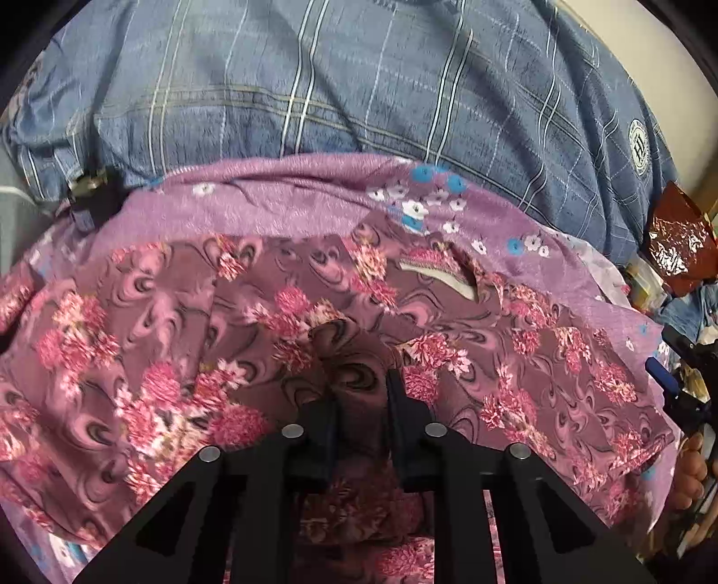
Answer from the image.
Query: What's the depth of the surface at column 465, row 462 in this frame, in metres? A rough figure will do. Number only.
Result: 0.06
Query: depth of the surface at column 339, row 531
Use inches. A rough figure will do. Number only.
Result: 3
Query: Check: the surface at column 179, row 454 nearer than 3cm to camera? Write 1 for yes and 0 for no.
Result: 0
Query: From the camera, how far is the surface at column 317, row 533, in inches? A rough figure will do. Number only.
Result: 3
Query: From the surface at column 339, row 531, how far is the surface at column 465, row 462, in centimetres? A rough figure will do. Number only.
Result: 6
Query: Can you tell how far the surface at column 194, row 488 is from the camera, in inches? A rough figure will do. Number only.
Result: 2
